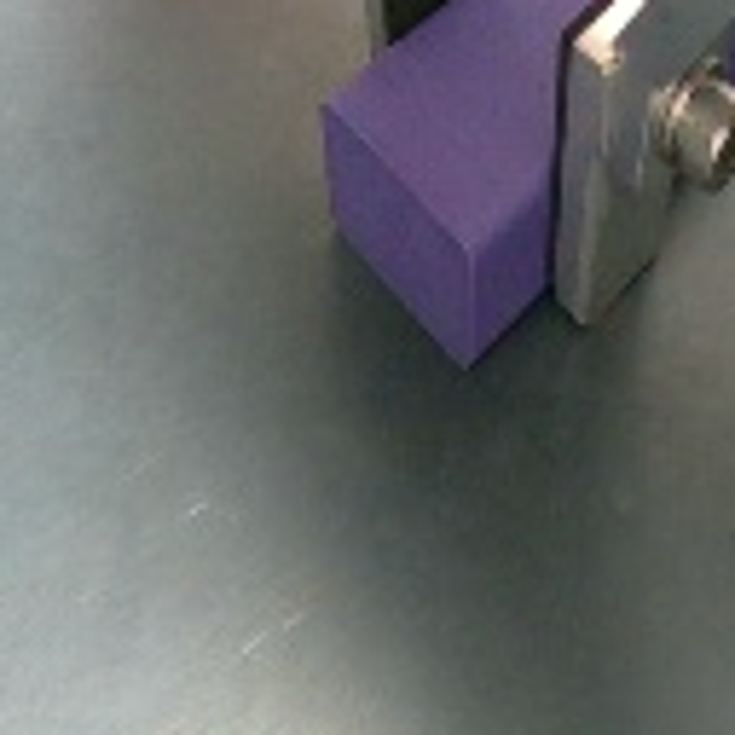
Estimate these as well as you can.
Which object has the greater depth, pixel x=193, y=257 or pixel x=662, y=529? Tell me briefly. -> Probably pixel x=193, y=257.
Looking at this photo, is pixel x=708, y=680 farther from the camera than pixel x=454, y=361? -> no
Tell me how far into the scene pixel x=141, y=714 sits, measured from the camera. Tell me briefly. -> 11.5 centimeters, roughly.
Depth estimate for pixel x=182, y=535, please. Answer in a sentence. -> It's about 12.5 centimeters away.
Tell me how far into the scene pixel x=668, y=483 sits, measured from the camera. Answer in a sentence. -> It's about 12.3 centimeters away.
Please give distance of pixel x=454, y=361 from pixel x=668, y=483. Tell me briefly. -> roughly 3.4 centimeters
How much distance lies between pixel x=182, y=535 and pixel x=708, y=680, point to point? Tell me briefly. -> Close to 7.0 centimeters.
